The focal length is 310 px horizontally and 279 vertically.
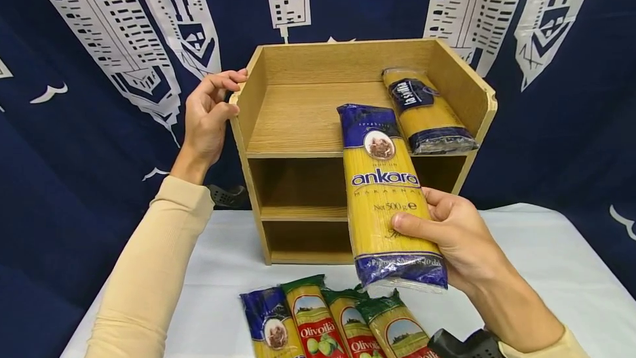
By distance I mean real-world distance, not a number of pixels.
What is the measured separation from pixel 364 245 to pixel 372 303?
0.304 meters

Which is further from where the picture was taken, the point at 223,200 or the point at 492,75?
the point at 492,75

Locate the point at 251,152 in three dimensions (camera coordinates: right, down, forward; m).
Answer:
(-0.093, -0.040, 0.433)

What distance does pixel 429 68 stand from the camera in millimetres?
583

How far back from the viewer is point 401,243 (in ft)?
0.985

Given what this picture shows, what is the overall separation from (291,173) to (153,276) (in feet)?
1.111

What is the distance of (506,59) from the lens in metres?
0.546

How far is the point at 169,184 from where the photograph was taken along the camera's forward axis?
370 mm

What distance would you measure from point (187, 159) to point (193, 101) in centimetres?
8.5

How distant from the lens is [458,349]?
0.308 metres

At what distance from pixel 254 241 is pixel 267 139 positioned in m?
0.333

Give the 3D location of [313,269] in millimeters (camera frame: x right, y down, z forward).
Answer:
(-9, 202, 618)

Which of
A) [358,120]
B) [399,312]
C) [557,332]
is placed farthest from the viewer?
[399,312]

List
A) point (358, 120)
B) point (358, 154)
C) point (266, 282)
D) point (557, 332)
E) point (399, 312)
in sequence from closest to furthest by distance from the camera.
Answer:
point (557, 332) → point (358, 154) → point (358, 120) → point (399, 312) → point (266, 282)

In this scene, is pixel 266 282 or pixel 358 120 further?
pixel 266 282

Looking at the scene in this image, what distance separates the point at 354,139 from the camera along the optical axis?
409 millimetres

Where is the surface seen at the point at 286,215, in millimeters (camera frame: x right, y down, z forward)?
(-55, 72, 545)

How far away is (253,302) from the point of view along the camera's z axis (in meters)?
0.554

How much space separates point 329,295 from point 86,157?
1.797 feet

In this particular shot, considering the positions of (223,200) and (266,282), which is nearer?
(223,200)

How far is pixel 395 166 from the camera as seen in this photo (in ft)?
1.222

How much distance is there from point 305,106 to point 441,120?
220 mm

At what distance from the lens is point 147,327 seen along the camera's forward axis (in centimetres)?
29.8
